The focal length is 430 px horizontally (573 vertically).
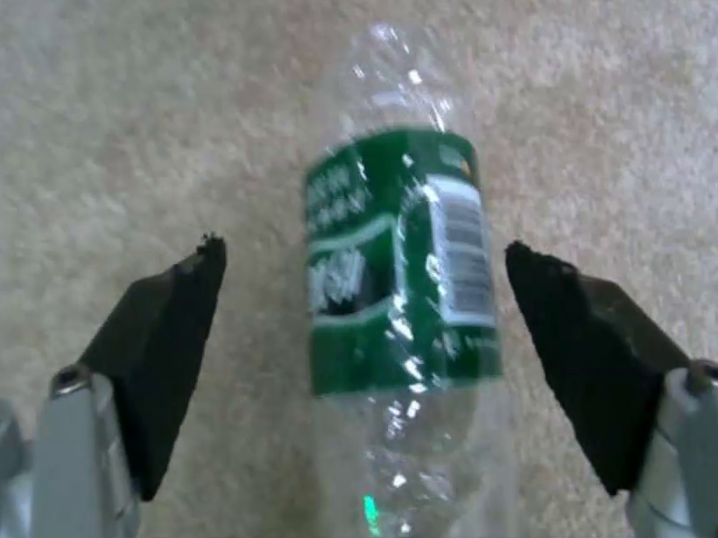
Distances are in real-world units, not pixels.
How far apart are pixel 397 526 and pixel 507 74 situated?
0.538 feet

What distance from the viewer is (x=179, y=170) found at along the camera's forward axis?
0.512 feet

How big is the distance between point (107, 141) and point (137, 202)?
2.3 cm

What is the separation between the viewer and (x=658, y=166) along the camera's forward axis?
21.0 centimetres

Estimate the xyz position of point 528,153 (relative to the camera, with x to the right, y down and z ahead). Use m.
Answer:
(0.076, -0.039, 0.195)

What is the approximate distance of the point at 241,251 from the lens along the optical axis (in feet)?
0.500

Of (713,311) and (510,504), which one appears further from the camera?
(713,311)

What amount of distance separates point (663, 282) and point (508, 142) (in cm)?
8.1

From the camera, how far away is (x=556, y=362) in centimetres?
11.1

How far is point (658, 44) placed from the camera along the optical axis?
23.6cm

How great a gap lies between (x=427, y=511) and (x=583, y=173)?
0.474ft

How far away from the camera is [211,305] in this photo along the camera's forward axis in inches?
4.57

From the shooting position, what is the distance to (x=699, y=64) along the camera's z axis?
238mm

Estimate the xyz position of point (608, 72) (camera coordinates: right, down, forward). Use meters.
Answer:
(0.127, -0.076, 0.222)

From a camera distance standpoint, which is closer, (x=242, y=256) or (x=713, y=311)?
(x=242, y=256)

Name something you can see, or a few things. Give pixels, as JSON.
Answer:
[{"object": "green label", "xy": [402, 299]}]

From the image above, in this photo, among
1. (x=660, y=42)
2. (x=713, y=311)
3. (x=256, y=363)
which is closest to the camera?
(x=256, y=363)

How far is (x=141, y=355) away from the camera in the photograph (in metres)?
0.080
